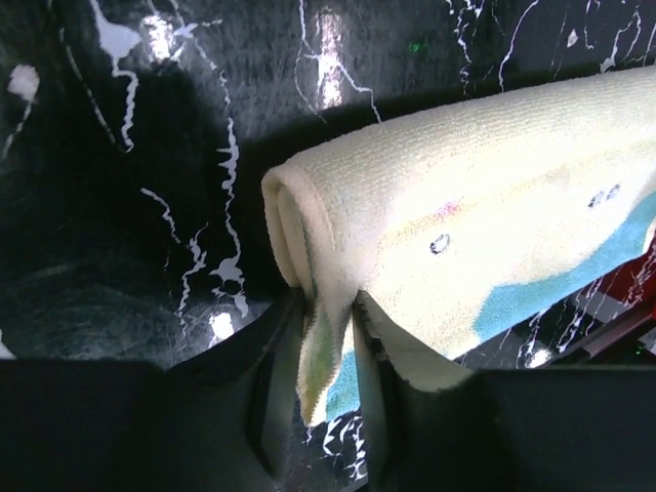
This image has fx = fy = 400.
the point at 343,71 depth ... 5 inches.
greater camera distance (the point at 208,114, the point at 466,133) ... The point at 466,133.
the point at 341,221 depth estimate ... 4 inches.
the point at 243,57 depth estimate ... 4 inches.
